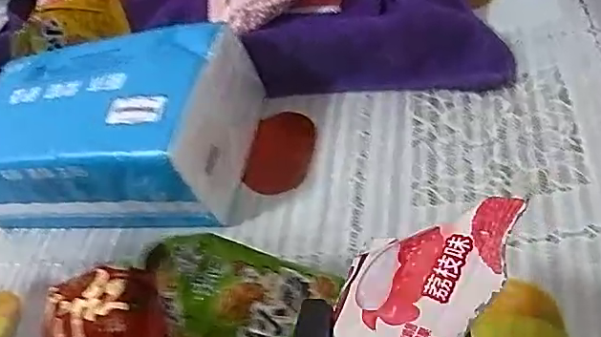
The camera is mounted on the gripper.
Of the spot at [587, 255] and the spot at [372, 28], the spot at [372, 28] is higher.
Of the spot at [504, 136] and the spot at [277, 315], the spot at [277, 315] is higher.
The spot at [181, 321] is 4.0 cm above the table.
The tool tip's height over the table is 7.4 cm.
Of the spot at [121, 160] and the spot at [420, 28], the spot at [121, 160] is higher.
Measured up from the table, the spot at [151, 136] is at 5.4 cm.
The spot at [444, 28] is 2.4 cm above the table.
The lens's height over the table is 19.3 cm.
